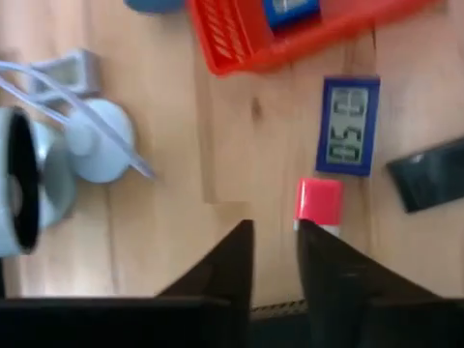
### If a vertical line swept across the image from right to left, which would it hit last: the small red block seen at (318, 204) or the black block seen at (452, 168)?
The small red block.

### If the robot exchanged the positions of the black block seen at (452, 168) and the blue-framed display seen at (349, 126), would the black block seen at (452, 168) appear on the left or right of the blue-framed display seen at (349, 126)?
Left.

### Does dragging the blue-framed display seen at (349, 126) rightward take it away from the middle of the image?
Yes.

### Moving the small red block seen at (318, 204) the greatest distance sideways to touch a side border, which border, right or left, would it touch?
Left.

